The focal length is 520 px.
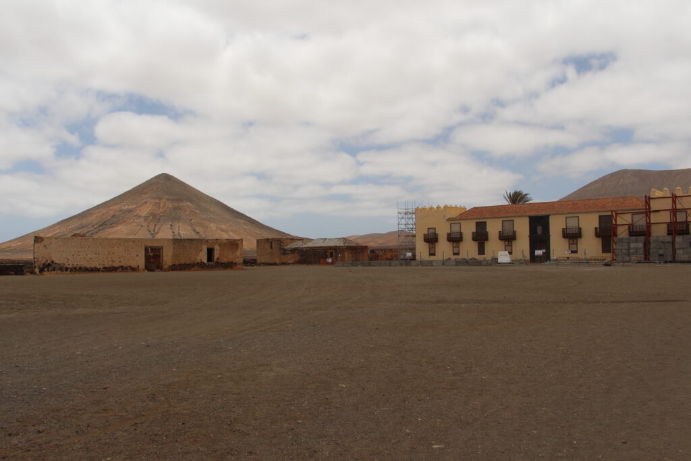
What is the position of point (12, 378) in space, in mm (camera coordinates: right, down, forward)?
(-3709, 1653, 5797)

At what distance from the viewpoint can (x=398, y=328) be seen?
922 centimetres

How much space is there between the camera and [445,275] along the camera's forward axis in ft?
82.9

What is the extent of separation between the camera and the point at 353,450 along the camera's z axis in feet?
12.3

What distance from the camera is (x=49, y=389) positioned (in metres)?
5.32

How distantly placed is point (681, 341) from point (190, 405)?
6746 millimetres

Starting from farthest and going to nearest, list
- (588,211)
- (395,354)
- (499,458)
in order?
(588,211)
(395,354)
(499,458)

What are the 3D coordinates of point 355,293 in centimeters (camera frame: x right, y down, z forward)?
(31, 196, 1623)

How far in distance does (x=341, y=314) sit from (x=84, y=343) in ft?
16.5

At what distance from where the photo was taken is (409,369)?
6.12 m

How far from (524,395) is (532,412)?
0.48 metres

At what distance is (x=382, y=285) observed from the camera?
19.1 m

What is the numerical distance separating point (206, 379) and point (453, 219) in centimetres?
4823

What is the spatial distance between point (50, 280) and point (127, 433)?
23.9m

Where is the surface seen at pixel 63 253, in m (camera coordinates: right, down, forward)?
(-17.91, 1.46, 33.09)

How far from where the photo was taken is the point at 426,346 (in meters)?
7.52

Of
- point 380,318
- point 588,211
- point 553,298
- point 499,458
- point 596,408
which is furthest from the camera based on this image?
point 588,211

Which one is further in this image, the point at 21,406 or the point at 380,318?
the point at 380,318

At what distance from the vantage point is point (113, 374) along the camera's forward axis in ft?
19.6

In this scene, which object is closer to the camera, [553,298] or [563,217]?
[553,298]

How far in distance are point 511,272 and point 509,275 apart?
2999 millimetres

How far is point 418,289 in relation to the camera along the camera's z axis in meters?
17.5

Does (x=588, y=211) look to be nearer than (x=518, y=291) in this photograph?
No
